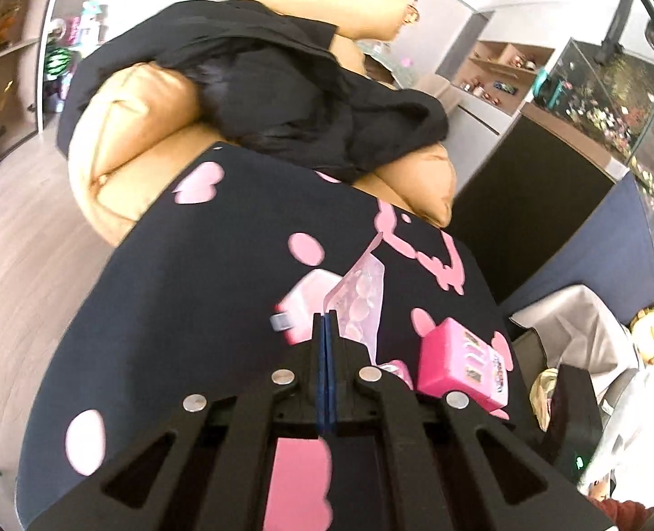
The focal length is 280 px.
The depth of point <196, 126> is 42.6 cm.
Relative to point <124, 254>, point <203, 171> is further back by 9.0 cm.
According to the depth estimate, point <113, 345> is 14.5 cm from the camera.
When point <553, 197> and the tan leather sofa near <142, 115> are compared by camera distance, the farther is point <553, 197>.
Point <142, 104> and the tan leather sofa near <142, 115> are 1.8 cm apart.
